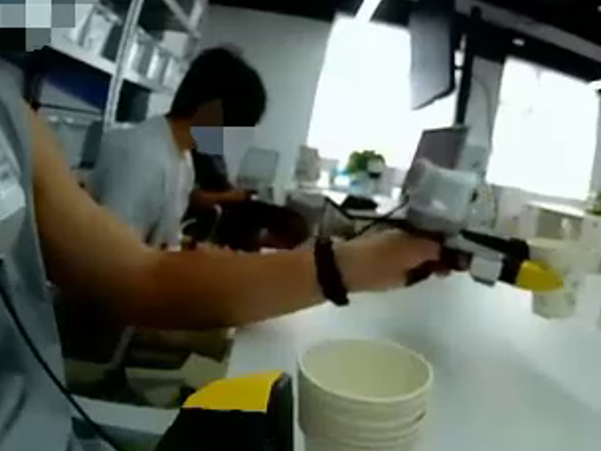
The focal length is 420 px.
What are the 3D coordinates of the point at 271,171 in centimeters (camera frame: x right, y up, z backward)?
(-33.4, 59.8, -470.7)

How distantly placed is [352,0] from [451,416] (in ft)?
16.682

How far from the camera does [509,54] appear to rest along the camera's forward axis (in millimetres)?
4878

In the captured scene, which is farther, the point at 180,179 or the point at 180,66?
the point at 180,66

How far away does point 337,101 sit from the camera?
5.043 m

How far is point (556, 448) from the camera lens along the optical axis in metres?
0.287

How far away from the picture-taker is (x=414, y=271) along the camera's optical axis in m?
0.471

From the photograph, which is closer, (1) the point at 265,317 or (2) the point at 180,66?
(1) the point at 265,317

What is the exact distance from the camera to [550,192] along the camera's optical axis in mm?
5103

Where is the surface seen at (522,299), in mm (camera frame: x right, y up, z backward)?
(433, -157, -741)

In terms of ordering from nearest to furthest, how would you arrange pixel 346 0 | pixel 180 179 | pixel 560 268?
pixel 560 268 → pixel 180 179 → pixel 346 0

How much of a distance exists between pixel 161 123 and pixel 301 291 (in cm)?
78.8

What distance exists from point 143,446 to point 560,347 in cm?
59.6

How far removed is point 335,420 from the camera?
0.192 m

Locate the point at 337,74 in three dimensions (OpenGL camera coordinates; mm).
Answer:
(391, 1875, -4999)

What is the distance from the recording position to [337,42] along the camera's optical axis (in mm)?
4949

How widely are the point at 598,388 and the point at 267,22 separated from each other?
5409mm

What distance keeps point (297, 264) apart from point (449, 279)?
0.509 metres

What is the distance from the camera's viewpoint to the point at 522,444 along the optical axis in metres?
0.302

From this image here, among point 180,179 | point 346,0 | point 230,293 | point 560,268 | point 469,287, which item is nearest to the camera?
point 560,268

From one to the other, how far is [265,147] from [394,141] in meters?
1.611

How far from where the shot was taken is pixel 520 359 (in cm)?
47.6
